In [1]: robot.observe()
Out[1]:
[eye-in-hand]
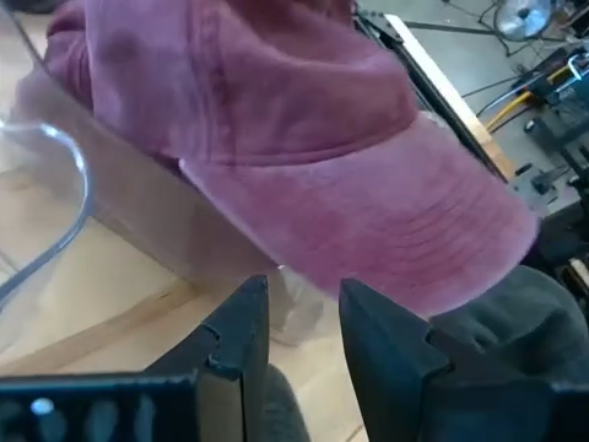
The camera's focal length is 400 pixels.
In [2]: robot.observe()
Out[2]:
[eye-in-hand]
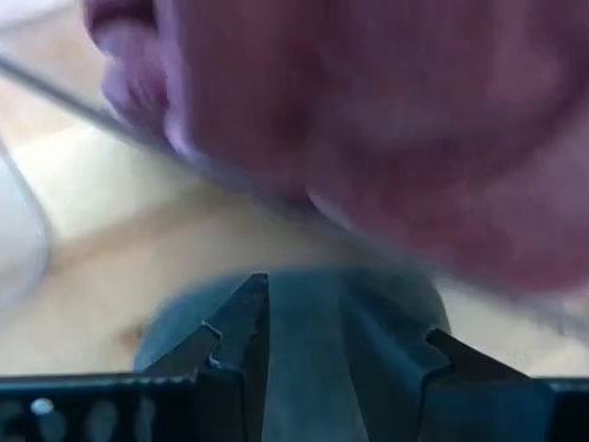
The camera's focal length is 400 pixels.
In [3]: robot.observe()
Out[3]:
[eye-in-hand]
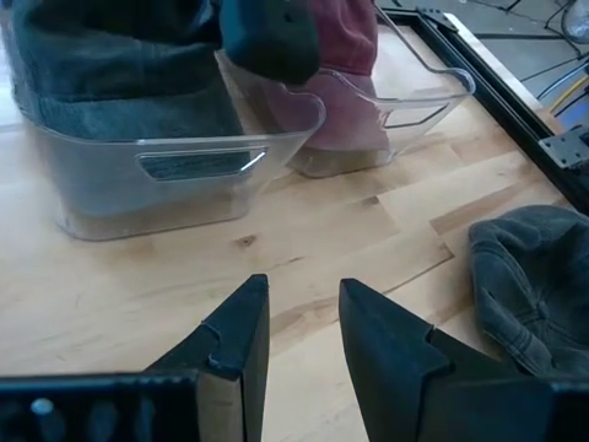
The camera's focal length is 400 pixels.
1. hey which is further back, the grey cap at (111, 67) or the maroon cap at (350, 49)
My answer is the maroon cap.
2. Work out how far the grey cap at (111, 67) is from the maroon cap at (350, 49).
~203mm
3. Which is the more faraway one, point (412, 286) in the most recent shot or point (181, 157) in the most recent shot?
point (412, 286) in the most recent shot
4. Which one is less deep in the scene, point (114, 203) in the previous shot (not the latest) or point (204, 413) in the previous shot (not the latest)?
Point (204, 413) in the previous shot (not the latest), I think.
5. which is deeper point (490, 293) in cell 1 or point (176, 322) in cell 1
Probably point (490, 293) in cell 1.
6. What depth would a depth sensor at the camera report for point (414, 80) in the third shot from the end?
Estimated at 575mm.
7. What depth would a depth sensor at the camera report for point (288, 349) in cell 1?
I'd estimate 262mm.
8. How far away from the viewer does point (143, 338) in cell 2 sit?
It's 176mm away.
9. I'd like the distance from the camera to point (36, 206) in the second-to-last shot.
Somewhere near 174mm.
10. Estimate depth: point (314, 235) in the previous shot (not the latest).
About 192mm from the camera.
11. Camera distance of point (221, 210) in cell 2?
Looks like 186mm.
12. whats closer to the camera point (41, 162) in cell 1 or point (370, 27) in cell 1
Point (41, 162) in cell 1 is closer.
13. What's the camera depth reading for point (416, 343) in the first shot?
I'd estimate 70mm.
